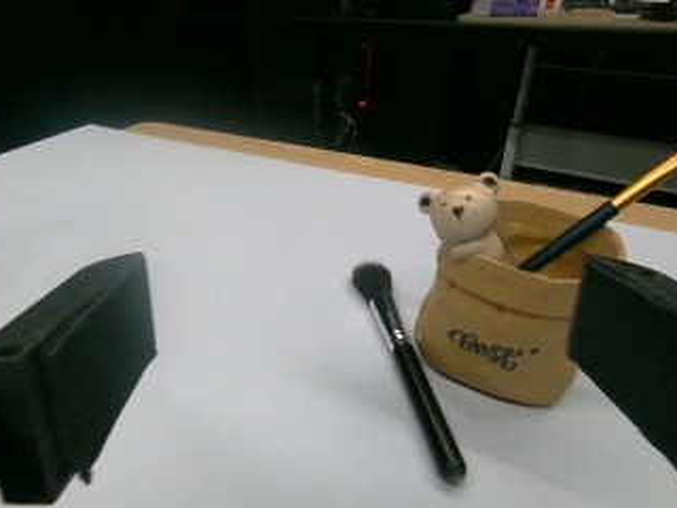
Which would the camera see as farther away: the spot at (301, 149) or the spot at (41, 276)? The spot at (301, 149)
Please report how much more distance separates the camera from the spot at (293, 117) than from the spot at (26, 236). 1279mm
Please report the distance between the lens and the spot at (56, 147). 558mm
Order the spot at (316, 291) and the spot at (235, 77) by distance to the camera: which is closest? The spot at (316, 291)
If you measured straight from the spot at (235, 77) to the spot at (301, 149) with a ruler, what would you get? 1056mm
